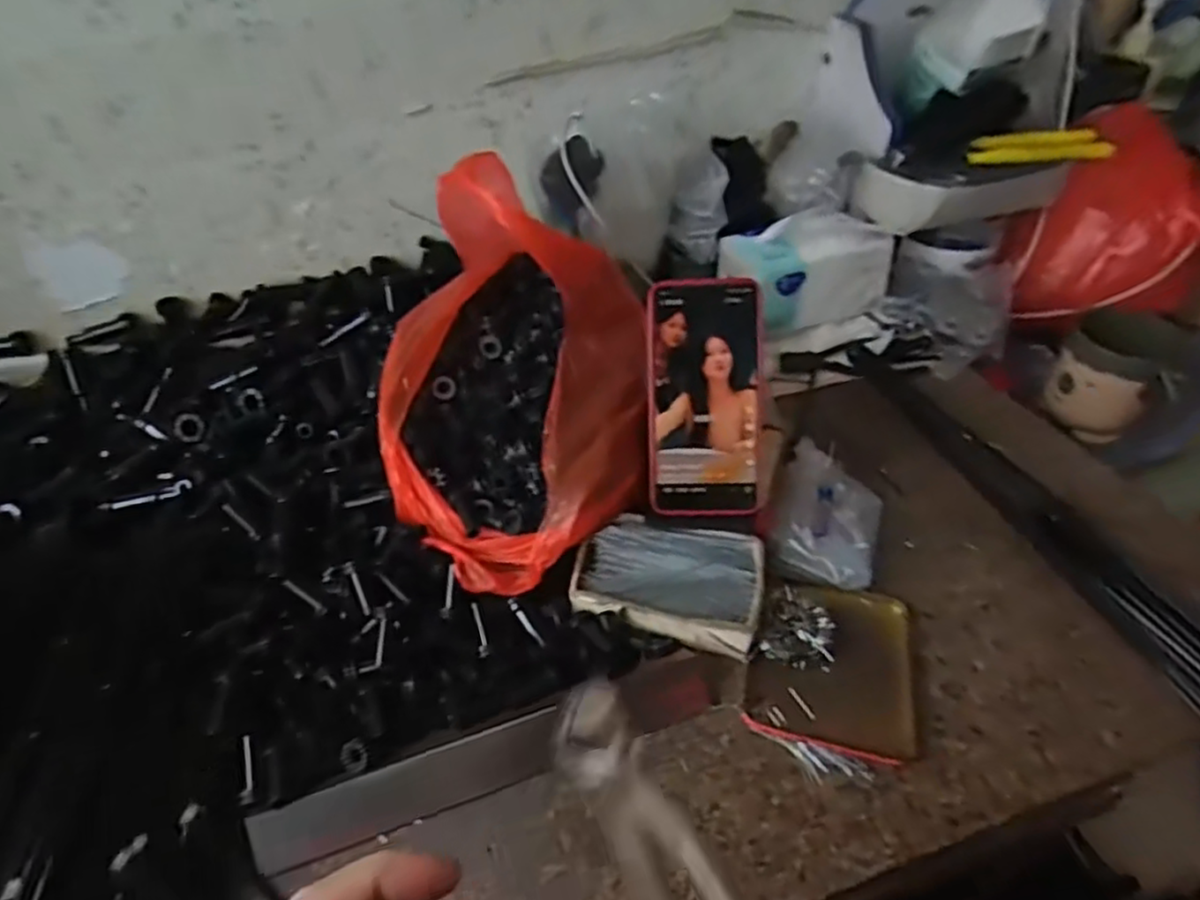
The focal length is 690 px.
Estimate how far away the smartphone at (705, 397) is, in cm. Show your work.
Opposite edges: (704, 278), (708, 515)
Physical span across the line of sight ~ 16.6 cm
Span in pixels = sqrt((708 - 704)**2 + (515 - 278)**2) = 237 px
Distance from the camera = focal length * physical span / span in pixels = 690 * 16.6 / 237 = 48.3 cm
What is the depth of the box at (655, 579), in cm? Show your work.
Opposite edges: (576, 559), (761, 608)
Physical span across the line of sight ~ 13.7 cm
Span in pixels = sqrt((761 - 576)**2 + (608 - 559)**2) = 191 px
Distance from the camera = focal length * physical span / span in pixels = 690 * 13.7 / 191 = 49.5 cm
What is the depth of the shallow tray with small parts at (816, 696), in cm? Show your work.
Opposite edges: (744, 676), (915, 678)
Physical span across the line of sight ~ 11.4 cm
Span in pixels = sqrt((915 - 744)**2 + (678 - 676)**2) = 171 px
Distance from the camera = focal length * physical span / span in pixels = 690 * 11.4 / 171 = 46.0 cm
